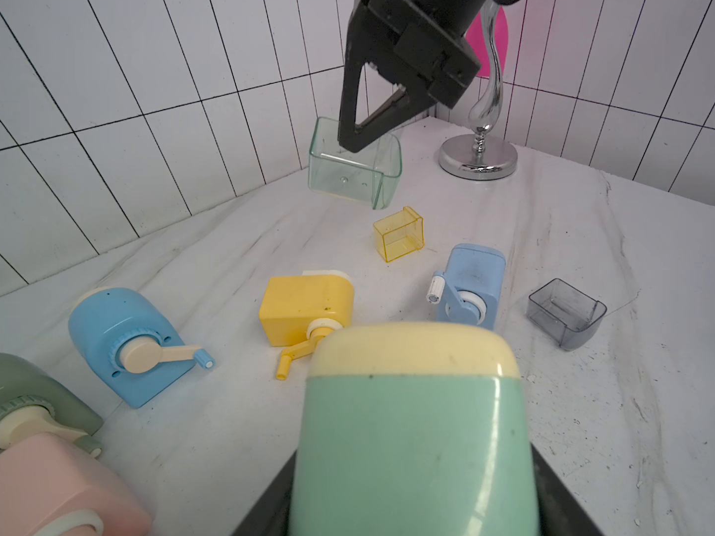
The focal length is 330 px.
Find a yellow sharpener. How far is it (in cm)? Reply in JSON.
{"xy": [307, 304], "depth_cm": 31.2}
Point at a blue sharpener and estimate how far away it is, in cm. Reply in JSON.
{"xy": [112, 318], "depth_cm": 25.4}
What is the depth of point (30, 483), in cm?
17.9
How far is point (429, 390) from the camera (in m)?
0.069
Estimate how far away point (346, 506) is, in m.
0.063
